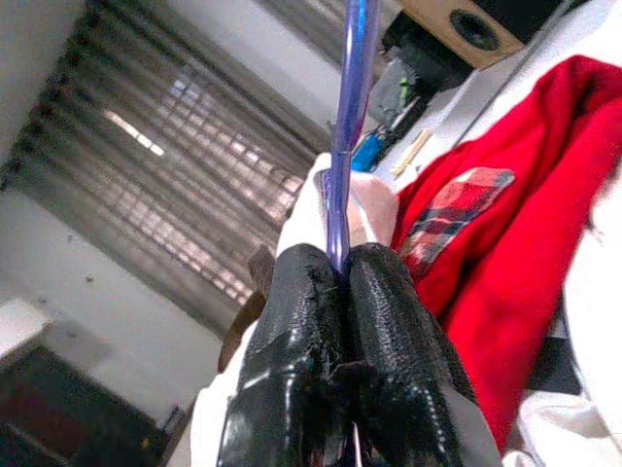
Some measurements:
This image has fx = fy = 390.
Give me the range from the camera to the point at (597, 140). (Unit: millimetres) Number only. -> 230
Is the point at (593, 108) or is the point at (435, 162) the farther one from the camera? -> point at (435, 162)
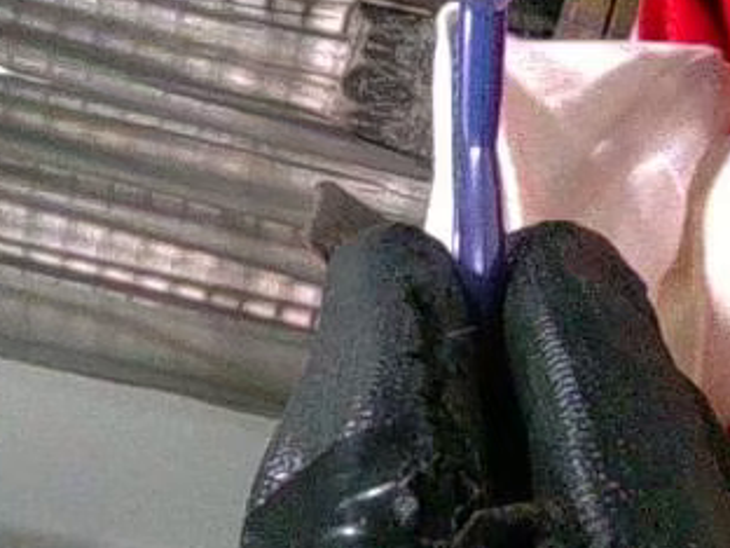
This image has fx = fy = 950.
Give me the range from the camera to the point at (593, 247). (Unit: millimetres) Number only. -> 86
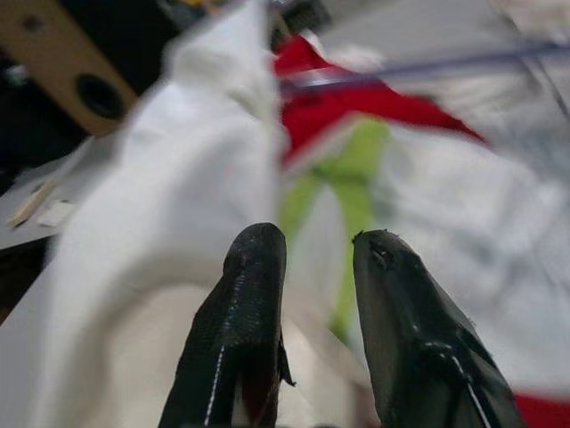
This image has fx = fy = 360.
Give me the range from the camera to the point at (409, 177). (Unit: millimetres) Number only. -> 193
